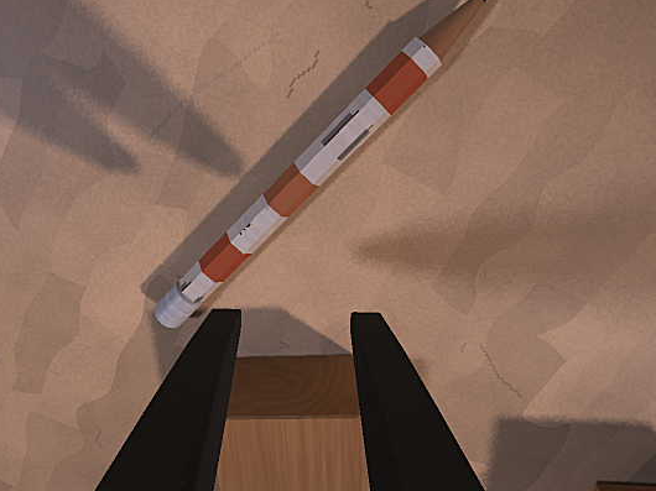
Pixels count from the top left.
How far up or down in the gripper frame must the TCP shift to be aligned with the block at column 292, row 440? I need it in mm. down 40 mm
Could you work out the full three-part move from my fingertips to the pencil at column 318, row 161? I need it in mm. right 5 mm; up 26 mm; forward 27 mm
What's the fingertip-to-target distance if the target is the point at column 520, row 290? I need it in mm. 69 mm
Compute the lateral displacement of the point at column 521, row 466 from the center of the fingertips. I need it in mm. right 69 mm
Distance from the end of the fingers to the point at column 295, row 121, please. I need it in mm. 49 mm
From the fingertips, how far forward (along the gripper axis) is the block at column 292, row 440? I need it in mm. 11 mm
